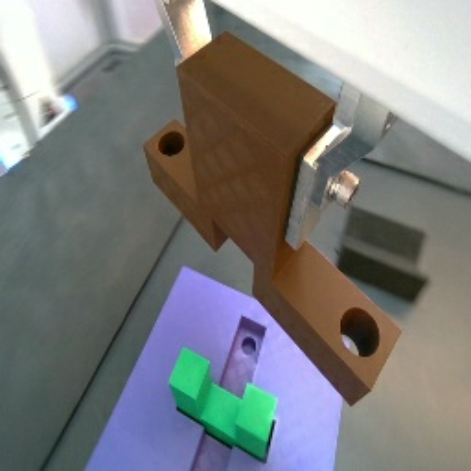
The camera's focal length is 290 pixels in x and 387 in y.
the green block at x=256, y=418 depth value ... 10.2 inches
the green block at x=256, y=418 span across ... 1.1 inches
